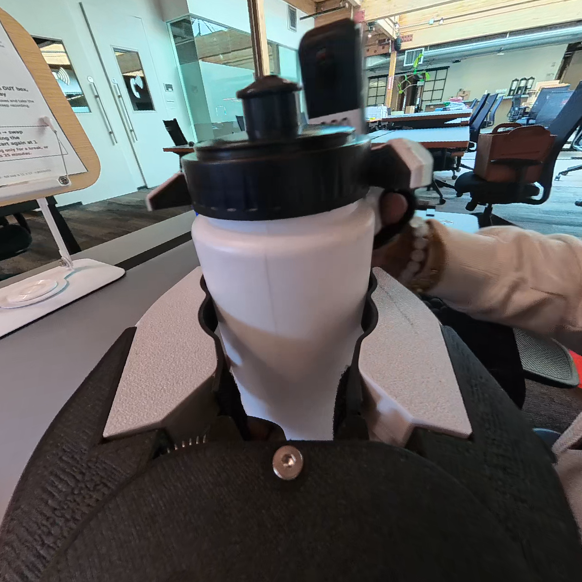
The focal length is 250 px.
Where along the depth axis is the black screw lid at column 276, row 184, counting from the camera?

6.7 centimetres or so.

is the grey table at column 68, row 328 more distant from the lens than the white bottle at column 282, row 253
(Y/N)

Y

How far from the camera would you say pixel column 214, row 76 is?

Around 474.8 centimetres.

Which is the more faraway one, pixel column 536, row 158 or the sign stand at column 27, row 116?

That would be pixel column 536, row 158.

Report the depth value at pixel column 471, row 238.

Looks like 24.0 centimetres.

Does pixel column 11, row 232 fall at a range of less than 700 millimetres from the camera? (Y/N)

N

